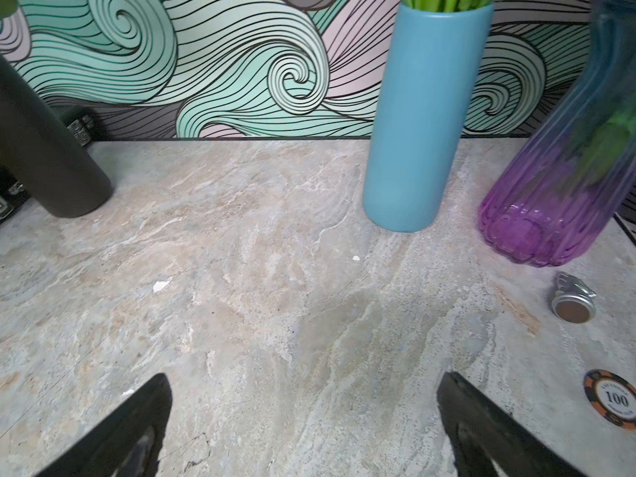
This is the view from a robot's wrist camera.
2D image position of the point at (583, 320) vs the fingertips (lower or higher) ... higher
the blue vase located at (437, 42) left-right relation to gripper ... right
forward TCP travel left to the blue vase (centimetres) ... 19.3
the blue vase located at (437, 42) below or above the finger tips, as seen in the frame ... above
